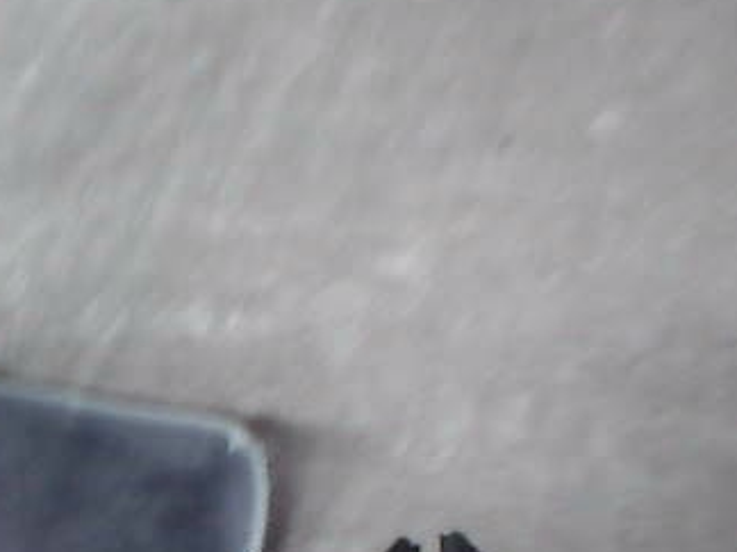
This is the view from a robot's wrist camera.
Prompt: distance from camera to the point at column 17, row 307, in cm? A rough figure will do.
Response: 46 centimetres

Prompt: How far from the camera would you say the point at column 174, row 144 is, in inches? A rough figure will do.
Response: 19 inches

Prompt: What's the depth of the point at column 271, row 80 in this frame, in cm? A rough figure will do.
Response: 47 centimetres

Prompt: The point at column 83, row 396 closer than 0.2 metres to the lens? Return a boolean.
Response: false

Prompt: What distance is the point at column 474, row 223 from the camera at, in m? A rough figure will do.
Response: 0.37 metres

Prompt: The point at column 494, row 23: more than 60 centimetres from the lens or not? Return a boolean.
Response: false

